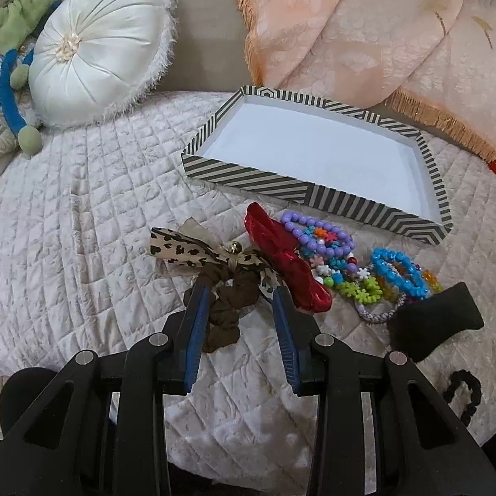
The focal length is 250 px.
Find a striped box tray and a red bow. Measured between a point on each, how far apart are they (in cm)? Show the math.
Striped box tray: pixel (319, 153), depth ≈ 32.4 cm
Red bow: pixel (268, 234), depth ≈ 18.4 cm
Gap across the image ≈ 14.6 cm
Depth gap = 32.4 − 18.4 = 14.0 cm
Distance = √(gap across the image² + depth gap²) = √(14.6² + 14.0²) = 20.2 cm
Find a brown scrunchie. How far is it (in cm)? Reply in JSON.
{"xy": [238, 295], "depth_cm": 19.0}
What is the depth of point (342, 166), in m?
0.31
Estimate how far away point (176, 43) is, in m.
0.42
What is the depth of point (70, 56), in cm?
31.9
